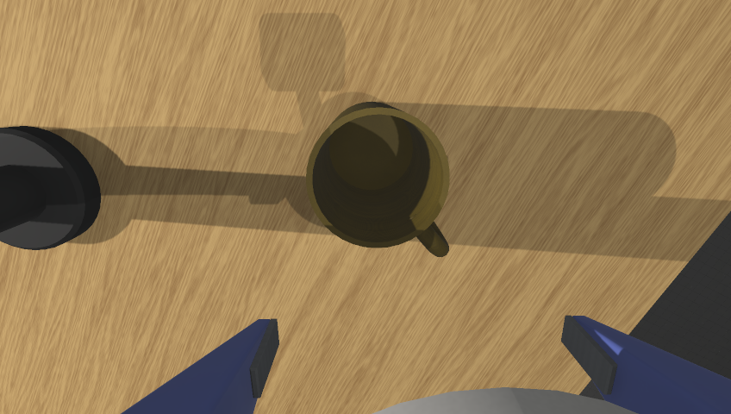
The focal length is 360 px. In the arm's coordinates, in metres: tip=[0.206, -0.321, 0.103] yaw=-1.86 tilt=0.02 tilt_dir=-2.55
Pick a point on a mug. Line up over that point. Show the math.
Mug: pixel (379, 178)
Where the gripper would land: (384, 191)
Error right in the image ≈ -0.003 m
Error up in the image ≈ 0.011 m
Image right, in the arm's axes = (cos(yaw), sin(yaw)) = (cos(-1.86), sin(-1.86)) = (-0.285, -0.958)
Image up, in the arm's axes = (-sin(yaw), cos(yaw)) = (0.958, -0.285)
Move = error right × image right + error up × image up = -0.003 × (-0.285, -0.958) + 0.011 × (0.958, -0.285) = (0.011, 0.000) m
New position = tip + move = (0.206, -0.321) + (0.011, 0.000) = (0.217, -0.321) m
Length of the move = √(0.011² + 0.000²) = 0.011 m
Lined up before the move (within 0.02 m)? 0.011 < 0.02, so yes
